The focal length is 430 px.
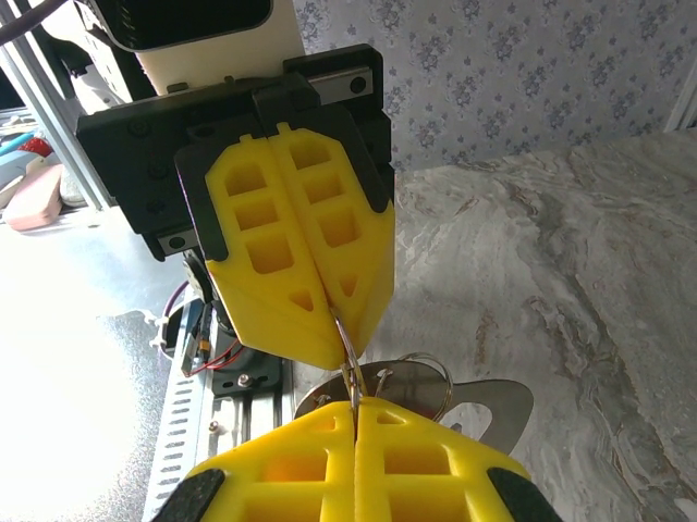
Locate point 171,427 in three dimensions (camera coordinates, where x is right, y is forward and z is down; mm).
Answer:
(-170, 403, 159)

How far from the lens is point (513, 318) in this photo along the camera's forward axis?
458 millimetres

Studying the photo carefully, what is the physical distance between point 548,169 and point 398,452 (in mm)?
684

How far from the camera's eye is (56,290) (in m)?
0.559

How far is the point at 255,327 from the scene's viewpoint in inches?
4.26

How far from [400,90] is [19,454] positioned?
649 millimetres

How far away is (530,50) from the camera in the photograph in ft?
2.121

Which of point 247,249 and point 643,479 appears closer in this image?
point 247,249

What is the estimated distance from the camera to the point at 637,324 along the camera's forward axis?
17.19 inches

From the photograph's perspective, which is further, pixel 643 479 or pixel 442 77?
pixel 442 77

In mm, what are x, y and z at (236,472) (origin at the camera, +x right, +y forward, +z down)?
(-17, 64, 32)

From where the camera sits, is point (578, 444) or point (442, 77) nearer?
point (578, 444)

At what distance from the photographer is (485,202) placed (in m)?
0.612

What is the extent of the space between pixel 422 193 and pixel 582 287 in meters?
0.263

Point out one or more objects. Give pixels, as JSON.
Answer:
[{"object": "keyring", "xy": [346, 344]}]

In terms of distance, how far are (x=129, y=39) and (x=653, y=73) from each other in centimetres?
85.8

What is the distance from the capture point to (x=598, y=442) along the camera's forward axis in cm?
35.6

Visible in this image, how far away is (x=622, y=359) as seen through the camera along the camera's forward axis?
0.409 metres
